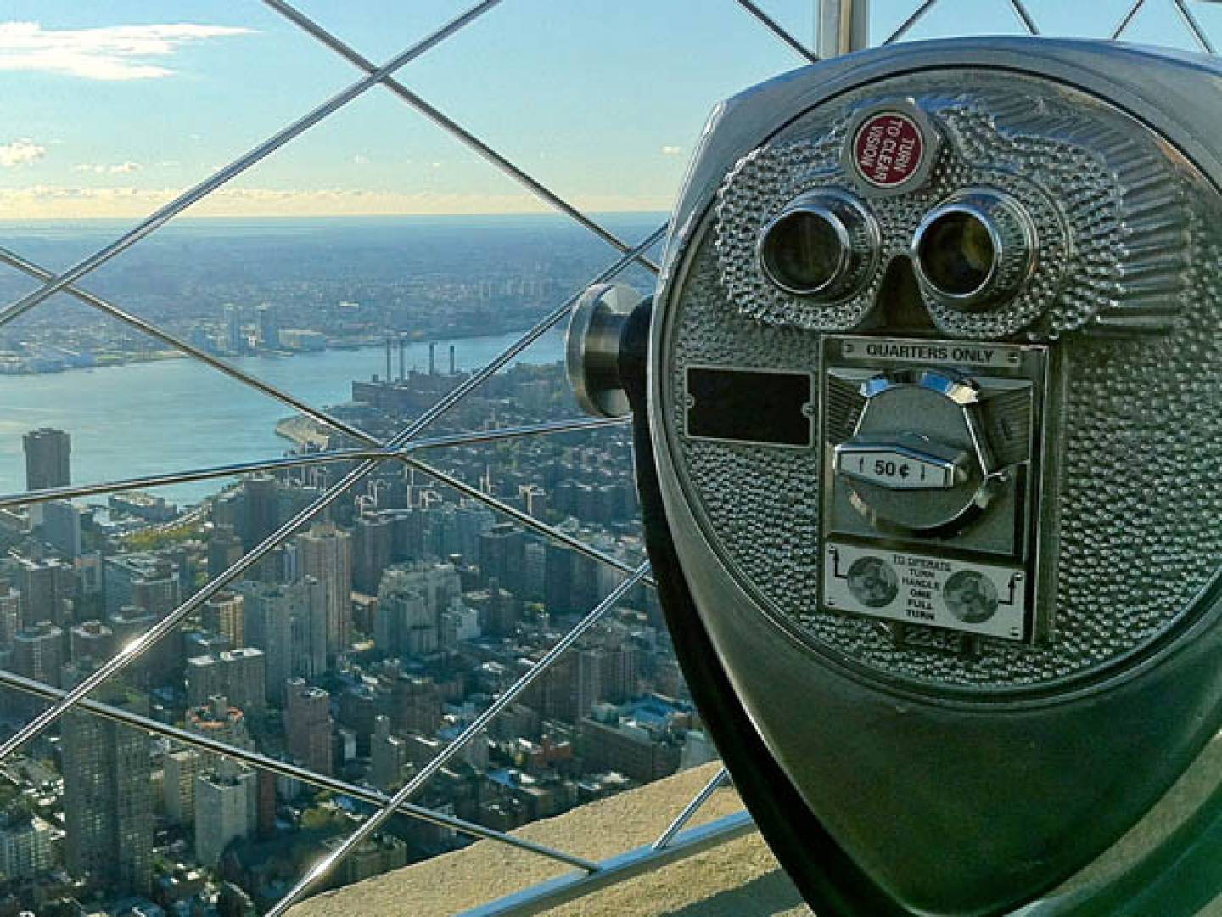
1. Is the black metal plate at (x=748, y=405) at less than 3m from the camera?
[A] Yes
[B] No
A
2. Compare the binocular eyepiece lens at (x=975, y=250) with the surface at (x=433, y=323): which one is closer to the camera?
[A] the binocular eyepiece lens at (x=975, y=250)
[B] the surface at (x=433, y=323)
A
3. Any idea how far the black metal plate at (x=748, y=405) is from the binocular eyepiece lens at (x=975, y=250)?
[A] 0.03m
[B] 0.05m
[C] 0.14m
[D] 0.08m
C
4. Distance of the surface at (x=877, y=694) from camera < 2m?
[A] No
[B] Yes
B
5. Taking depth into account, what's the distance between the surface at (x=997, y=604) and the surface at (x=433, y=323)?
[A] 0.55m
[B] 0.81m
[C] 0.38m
A
